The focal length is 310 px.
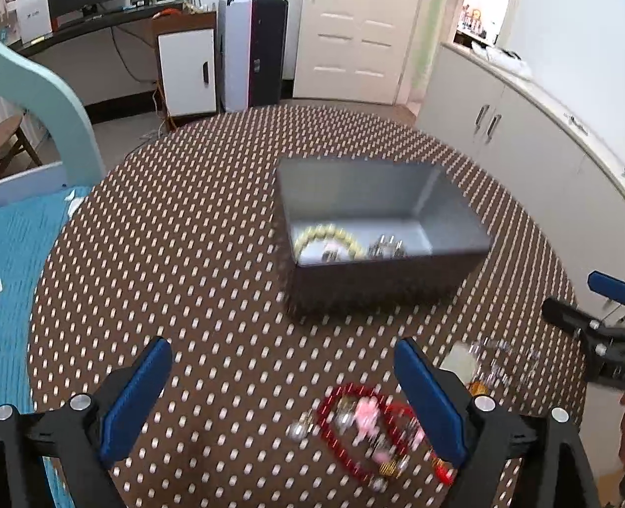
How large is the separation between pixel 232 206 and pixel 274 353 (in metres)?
0.14

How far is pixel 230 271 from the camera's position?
0.741ft

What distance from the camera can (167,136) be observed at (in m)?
0.33

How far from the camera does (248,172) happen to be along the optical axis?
30.3cm

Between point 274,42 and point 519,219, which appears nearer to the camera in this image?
point 519,219

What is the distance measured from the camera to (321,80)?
1947 mm

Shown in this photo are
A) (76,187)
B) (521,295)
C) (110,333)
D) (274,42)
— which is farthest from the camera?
(274,42)

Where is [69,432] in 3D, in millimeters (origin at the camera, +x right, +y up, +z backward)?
(-58, -44, -46)

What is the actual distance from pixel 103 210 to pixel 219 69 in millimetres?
1470

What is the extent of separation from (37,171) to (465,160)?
37.22 inches

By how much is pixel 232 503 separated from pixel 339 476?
0.07 m

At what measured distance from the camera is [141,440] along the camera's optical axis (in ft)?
0.45

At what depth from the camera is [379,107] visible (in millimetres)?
2153

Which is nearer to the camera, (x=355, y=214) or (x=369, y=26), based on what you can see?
(x=355, y=214)

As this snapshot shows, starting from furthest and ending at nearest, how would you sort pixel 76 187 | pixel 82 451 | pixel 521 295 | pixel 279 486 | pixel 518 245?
pixel 76 187
pixel 518 245
pixel 521 295
pixel 279 486
pixel 82 451

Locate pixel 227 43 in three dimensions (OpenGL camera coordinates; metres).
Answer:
(-0.414, 1.104, -1.259)

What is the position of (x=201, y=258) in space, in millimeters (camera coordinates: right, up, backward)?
(-87, -3, -229)

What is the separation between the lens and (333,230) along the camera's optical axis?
0.26 m

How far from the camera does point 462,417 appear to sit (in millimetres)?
66

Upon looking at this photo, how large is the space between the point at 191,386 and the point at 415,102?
8.842 feet

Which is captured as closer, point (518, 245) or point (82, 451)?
point (82, 451)

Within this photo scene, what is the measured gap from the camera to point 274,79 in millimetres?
1521

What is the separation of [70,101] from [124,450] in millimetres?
715
